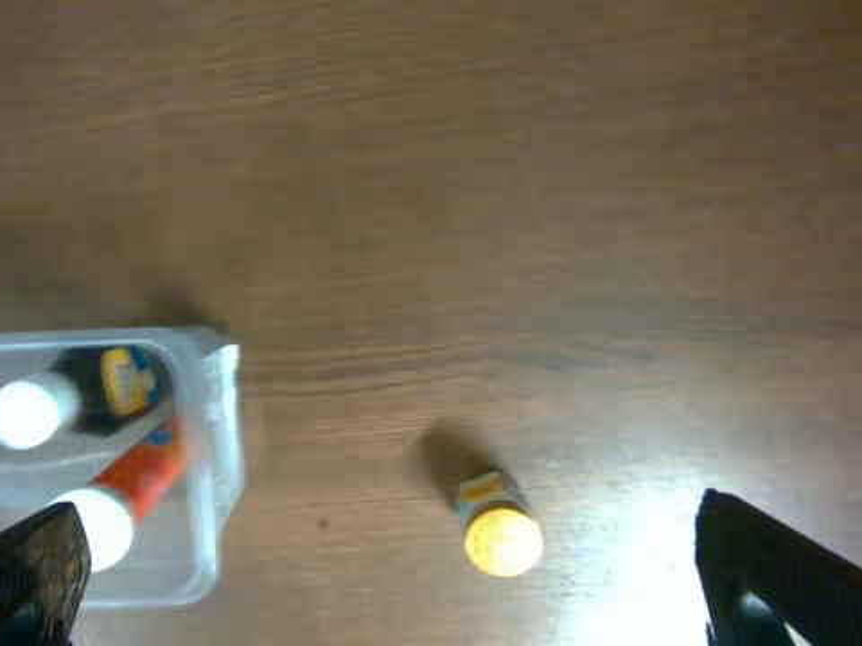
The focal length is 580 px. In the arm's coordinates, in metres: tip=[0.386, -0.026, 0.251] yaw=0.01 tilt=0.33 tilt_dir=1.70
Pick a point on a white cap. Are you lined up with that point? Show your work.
White cap: pixel (36, 404)
Where the gripper would land: (388, 337)
Offset right in the picture ≈ -0.149 m
Offset up in the picture ≈ -0.017 m
Picture right, in the arm's axes = (cos(yaw), sin(yaw)) = (cos(0.01), sin(0.01)) = (1.000, 0.010)
Picture up, in the arm's axes = (-sin(yaw), cos(yaw)) = (-0.010, 1.000)
Move = offset right × picture right + offset up × picture up = -0.149 × (1.000, 0.010) + (-0.017) × (-0.010, 1.000) = (-0.149, -0.018) m
Goal = tip + move = (0.386, -0.026) + (-0.149, -0.018) = (0.237, -0.044) m
Length of the move = √((-0.149)² + (-0.018)²) = 0.150 m
Lined up (within 0.02 m)? 0.150 ≥ 0.02, so no
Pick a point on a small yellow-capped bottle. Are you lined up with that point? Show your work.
Small yellow-capped bottle: pixel (503, 530)
Where the gripper would land: (388, 337)
Offset right in the picture ≈ 0.063 m
Offset up in the picture ≈ -0.097 m
Picture right, in the arm's axes = (cos(yaw), sin(yaw)) = (cos(0.01), sin(0.01)) = (1.000, 0.010)
Picture up, in the arm's axes = (-sin(yaw), cos(yaw)) = (-0.010, 1.000)
Move = offset right × picture right + offset up × picture up = 0.063 × (1.000, 0.010) + (-0.097) × (-0.010, 1.000) = (0.064, -0.096) m
Goal = tip + move = (0.386, -0.026) + (0.064, -0.096) = (0.450, -0.122) m
Length of the move = √(0.064² + (-0.096)²) = 0.115 m
Lined up (within 0.02 m)? 0.115 ≥ 0.02, so no
